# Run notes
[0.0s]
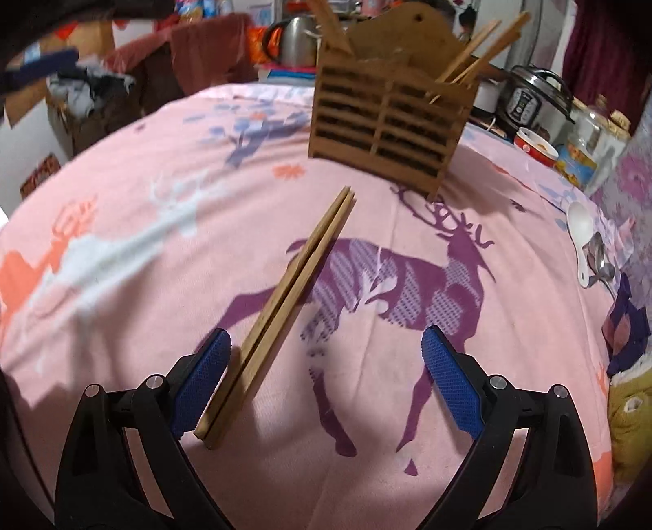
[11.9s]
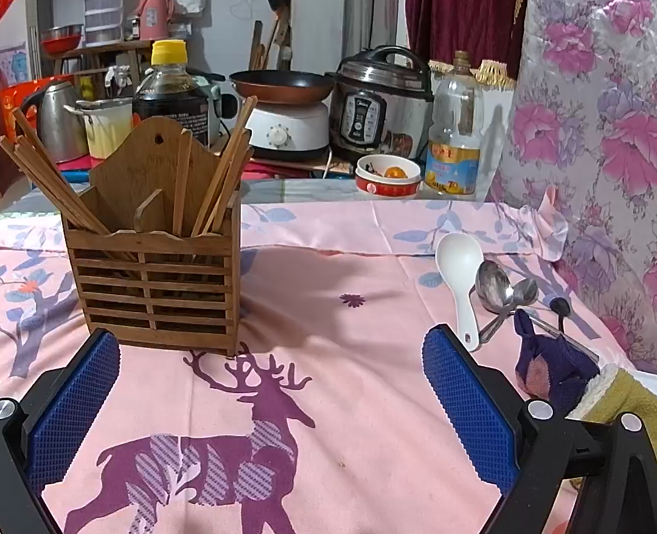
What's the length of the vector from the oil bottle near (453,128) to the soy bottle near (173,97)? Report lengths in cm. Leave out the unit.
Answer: 55.7
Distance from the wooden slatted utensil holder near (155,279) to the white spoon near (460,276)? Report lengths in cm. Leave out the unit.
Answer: 34.6
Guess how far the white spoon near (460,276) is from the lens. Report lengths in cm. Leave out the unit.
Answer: 44.8
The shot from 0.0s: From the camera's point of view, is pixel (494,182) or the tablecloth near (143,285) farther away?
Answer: pixel (494,182)
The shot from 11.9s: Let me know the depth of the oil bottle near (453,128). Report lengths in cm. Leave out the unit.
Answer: 66.8
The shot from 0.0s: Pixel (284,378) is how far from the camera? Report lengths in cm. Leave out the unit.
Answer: 11.2
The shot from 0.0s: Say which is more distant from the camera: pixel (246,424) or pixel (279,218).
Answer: pixel (279,218)
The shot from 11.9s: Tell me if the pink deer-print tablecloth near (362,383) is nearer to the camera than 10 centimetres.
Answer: no
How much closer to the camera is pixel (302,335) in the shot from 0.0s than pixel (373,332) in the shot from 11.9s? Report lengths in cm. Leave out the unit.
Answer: 23.3
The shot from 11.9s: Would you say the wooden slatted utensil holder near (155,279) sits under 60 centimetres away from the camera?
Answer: yes
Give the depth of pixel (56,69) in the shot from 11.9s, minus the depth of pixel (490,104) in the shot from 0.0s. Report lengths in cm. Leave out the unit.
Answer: 91.5
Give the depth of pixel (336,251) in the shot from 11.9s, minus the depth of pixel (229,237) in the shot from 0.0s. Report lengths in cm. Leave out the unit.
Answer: 31.9
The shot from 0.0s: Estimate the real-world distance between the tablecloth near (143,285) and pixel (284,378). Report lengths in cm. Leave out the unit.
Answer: 10.8
